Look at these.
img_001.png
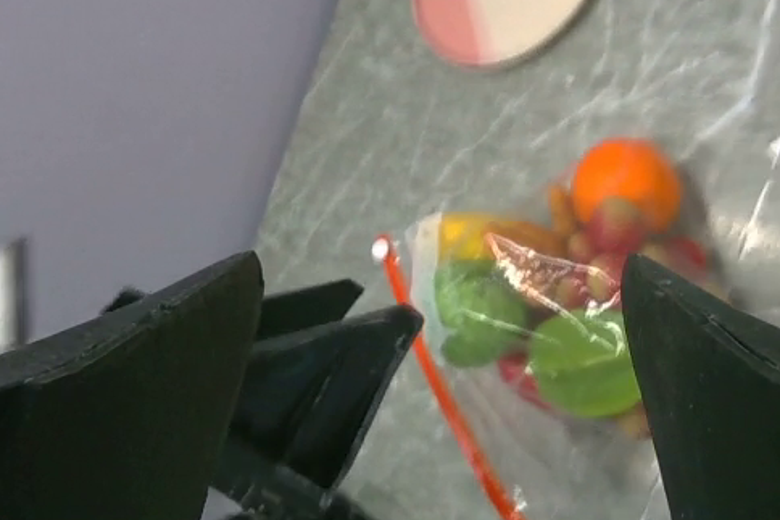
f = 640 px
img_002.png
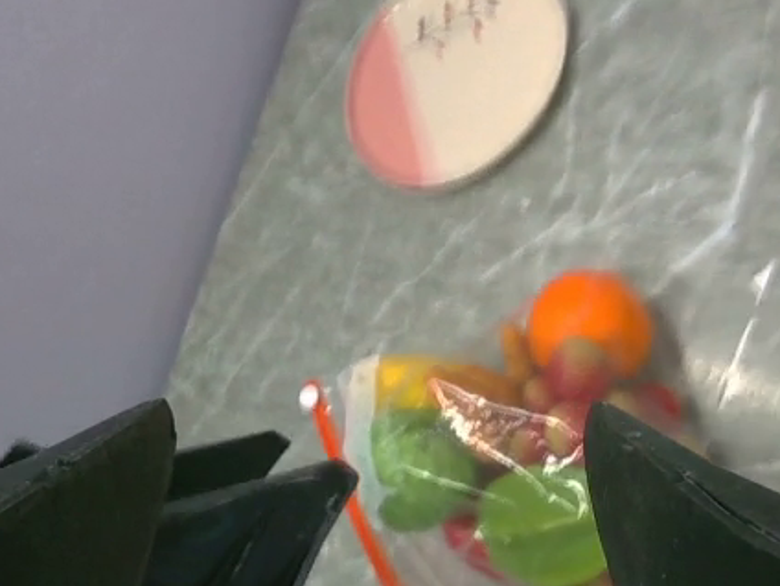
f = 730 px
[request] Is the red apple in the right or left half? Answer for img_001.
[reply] right
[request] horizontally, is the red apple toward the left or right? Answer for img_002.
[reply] right
